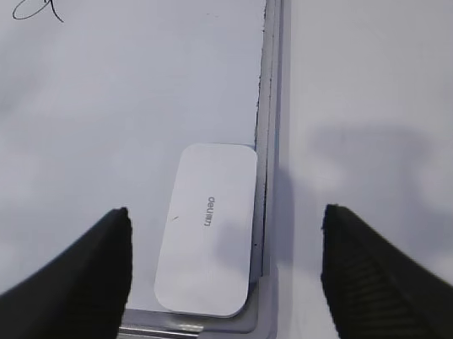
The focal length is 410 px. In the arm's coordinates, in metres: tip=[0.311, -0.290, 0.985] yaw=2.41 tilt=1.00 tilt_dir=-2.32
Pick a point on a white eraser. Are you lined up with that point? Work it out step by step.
White eraser: at (208, 229)
Spot straight below the gripper: (214, 333)
Offset right in the picture ≈ -0.004 m
Offset up in the picture ≈ 0.065 m
Picture right, in the arm's axes = (cos(yaw), sin(yaw)) = (cos(2.41), sin(2.41)) = (-0.744, 0.668)
Picture up, in the arm's axes = (-sin(yaw), cos(yaw)) = (-0.668, -0.744)
Move = offset right * picture right + offset up * picture up = -0.004 * (-0.744, 0.668) + 0.065 * (-0.668, -0.744) = (-0.040, -0.051) m
Goal = tip + move = (0.311, -0.290) + (-0.040, -0.051) = (0.271, -0.341) m
Distance to move = sqrt((-0.040)^2 + (-0.051)^2) = 0.065 m
Lined up (within 0.02 m)? 0.065 >= 0.02, so no
